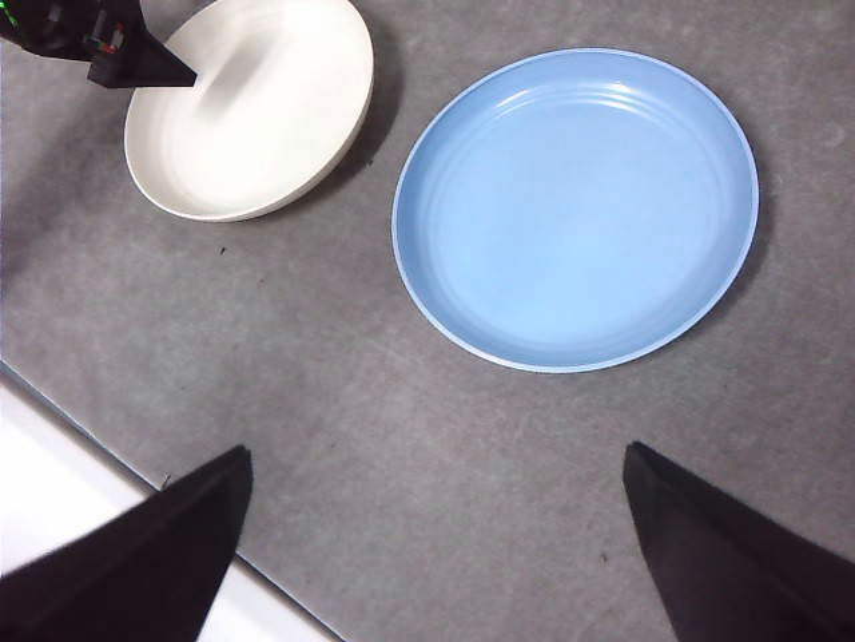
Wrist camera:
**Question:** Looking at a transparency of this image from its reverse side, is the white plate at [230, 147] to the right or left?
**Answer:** right

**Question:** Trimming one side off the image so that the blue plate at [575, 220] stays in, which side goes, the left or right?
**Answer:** left

